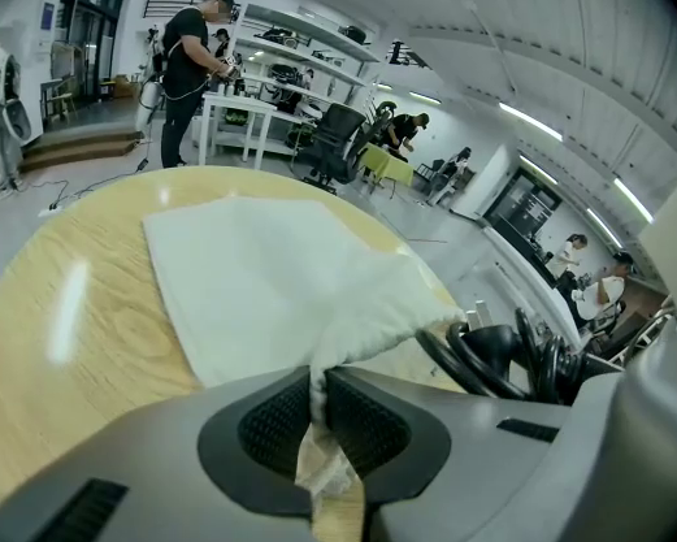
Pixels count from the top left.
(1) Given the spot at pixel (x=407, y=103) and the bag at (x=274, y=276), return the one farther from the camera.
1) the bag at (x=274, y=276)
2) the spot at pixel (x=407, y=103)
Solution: 2
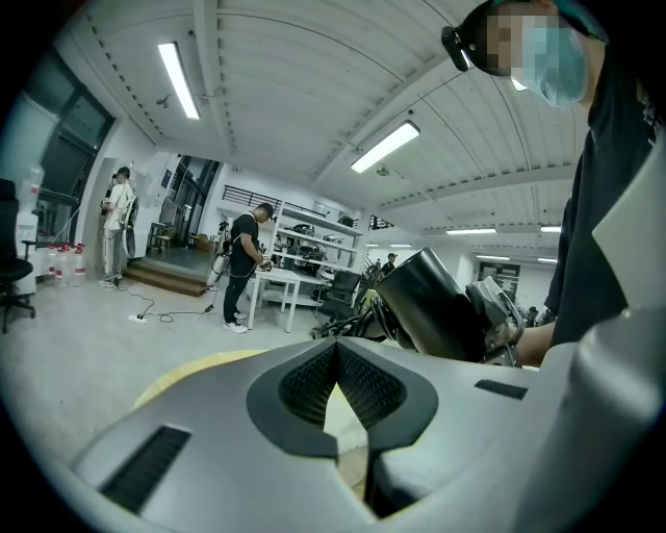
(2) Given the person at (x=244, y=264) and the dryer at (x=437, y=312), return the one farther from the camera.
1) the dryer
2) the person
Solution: 2
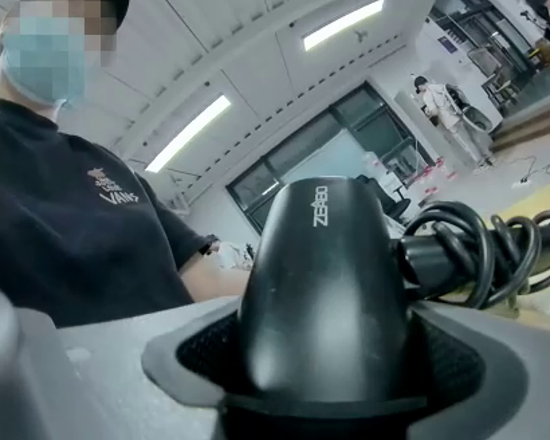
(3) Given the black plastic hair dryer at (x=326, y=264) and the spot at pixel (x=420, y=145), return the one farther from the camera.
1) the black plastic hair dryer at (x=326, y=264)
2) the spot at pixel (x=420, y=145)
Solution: 2
